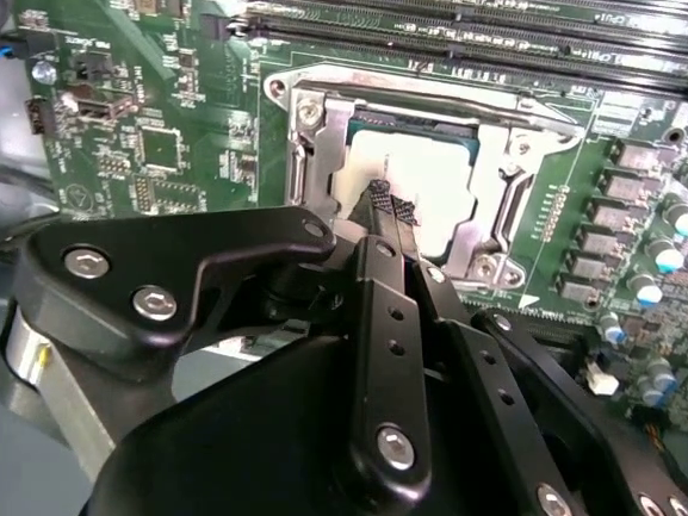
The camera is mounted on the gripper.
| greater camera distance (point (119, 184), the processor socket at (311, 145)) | point (119, 184) |
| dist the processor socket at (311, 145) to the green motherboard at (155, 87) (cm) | 5.9 |
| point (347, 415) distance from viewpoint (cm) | 6.7 |
